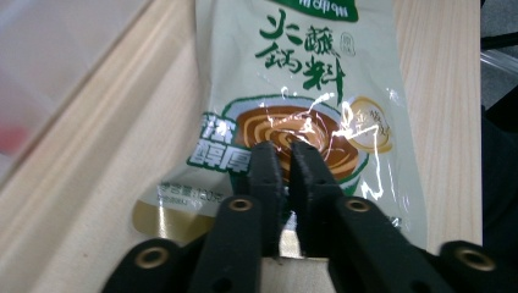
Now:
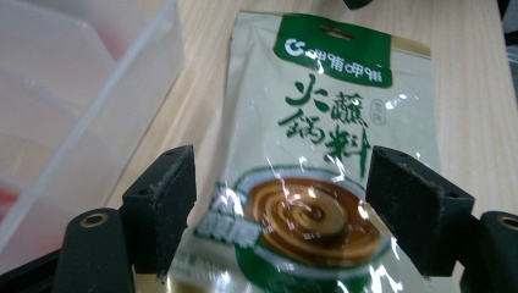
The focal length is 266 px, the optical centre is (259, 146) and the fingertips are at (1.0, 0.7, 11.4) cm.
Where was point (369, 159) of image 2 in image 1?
[345, 85]
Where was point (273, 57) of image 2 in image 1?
out of view
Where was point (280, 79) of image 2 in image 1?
[252, 13]
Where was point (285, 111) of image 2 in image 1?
[260, 44]
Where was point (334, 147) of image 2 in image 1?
[311, 75]
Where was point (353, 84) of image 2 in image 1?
[322, 19]
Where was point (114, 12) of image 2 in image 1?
out of view
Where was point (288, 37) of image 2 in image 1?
out of view
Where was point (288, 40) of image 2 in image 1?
out of view
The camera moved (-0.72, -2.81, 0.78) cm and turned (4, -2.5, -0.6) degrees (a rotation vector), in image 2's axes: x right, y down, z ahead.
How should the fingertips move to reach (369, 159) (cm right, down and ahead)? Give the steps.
Match in image 1: (345, 85)
Lens distortion: small
With the camera's turn undone = (345, 85) rotated by (-4, 2.5, 0.6) degrees = (357, 104)
Parallax in y = 104 - 159 = -55 px
Pixels from centre = 104 - 146 = -42 px
Depth = (focal length · move down - pixels from centre · move ahead) / parallax = (266 · (-2.81) - (-42) · 0.78) / (-55) = (-747.46 - (-32.76)) / (-55) = -714.7 / (-55) = 13.0 cm
Right of the camera = (x - centre x) · depth / focal length = (369 - 259) · 13.0 / 266 = 5.4 cm
Down from the camera = (y - centre y) · depth / focal length = (159 - 146) · 13.0 / 266 = 0.6 cm
Offset = (right, down, depth) - fingertips = (5.4, 0.6, 13.0) - (1.0, 0.7, 11.4) = (4.4, -0.1, 1.6) cm
Is that point where the fingertips would close? no
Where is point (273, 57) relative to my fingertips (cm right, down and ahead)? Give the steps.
Match in image 1: out of view, so can't triangulate
Depth ≈ 15.8 cm
Right of the camera = (x - centre x) · depth / focal length = (273 - 259) · 15.8 / 266 = 0.8 cm
Down from the camera = (y - centre y) · depth / focal length = (57 - 146) · 15.8 / 266 = -5.3 cm
Offset = (right, down, depth) - fingertips = (0.8, -5.3, 15.8) - (1.0, 0.7, 11.4) = (-0.2, -6.0, 4.4) cm
Is that point where the fingertips would close? no
